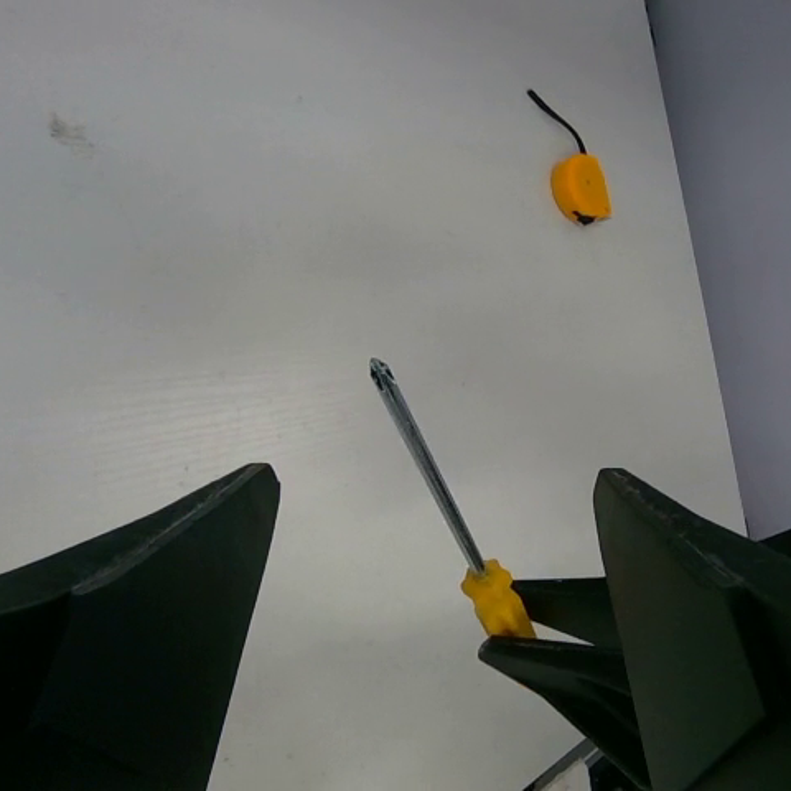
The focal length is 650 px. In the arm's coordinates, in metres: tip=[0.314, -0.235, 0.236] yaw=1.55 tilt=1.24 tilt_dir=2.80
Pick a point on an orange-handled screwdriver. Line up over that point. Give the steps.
Orange-handled screwdriver: at (486, 585)
Where the gripper would land: (135, 516)
Offset right in the image ≈ 0.063 m
Offset up in the image ≈ -0.028 m
Image right, in the arm's axes = (cos(yaw), sin(yaw)) = (cos(1.55), sin(1.55)) = (0.021, 1.000)
Image up, in the arm's axes = (-sin(yaw), cos(yaw)) = (-1.000, 0.021)
Move = offset right · image right + offset up · image up = 0.063 · (0.021, 1.000) + (-0.028) · (-1.000, 0.021) = (0.029, 0.062) m
New position = tip + move = (0.314, -0.235) + (0.029, 0.062) = (0.343, -0.173) m
Length of the move = √(0.029² + 0.062²) = 0.068 m
Lined up before moving (within 0.02 m)? 0.068 ≥ 0.02, so no
